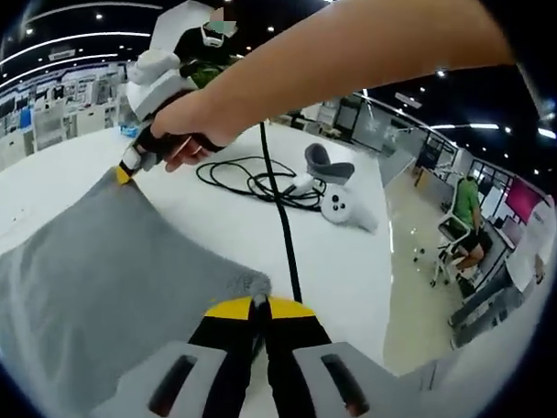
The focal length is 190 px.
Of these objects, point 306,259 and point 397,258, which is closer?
point 306,259

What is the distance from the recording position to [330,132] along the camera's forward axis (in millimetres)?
5674

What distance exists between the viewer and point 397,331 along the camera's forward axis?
3.567 feet

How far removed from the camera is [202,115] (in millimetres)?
147

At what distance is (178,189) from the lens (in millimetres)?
342

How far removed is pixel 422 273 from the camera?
1695mm

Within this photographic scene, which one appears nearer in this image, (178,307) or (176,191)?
(178,307)

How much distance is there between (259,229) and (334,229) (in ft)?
0.50

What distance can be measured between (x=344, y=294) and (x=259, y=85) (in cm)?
25.6

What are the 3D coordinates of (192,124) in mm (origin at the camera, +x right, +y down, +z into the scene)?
(-79, -79, 156)

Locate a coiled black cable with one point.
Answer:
(256, 179)

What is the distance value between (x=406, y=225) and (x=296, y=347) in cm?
313.6

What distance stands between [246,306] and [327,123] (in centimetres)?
648.3

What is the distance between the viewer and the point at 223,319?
0.08 m

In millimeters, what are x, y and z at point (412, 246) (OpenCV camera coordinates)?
(1801, 488, 2111)

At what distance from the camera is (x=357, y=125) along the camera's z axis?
5412 mm

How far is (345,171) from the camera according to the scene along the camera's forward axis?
1.687ft

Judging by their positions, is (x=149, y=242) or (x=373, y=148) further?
(x=373, y=148)

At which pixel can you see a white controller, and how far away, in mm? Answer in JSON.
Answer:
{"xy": [345, 204], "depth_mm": 375}
